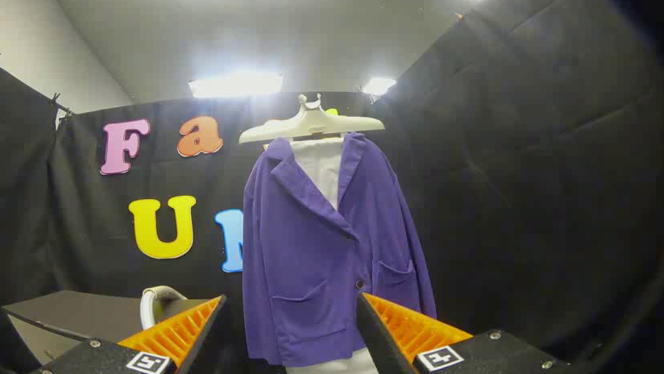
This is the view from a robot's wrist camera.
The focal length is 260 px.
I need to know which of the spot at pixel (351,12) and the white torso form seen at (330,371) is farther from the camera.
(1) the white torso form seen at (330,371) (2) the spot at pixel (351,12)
(2)

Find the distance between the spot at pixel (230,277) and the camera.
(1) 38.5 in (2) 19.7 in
(1)

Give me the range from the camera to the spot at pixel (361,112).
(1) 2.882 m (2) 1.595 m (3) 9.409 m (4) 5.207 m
(2)

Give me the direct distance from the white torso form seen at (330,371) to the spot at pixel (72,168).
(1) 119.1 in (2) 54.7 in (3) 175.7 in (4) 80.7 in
(2)

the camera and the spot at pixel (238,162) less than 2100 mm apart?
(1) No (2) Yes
(2)

